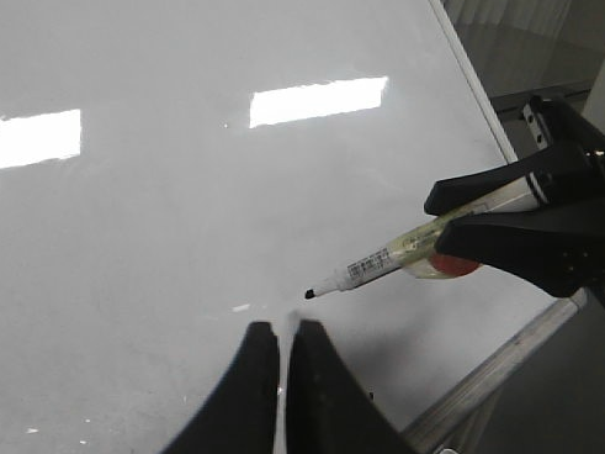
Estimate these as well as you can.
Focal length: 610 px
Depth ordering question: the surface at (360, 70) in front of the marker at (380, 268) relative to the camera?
no
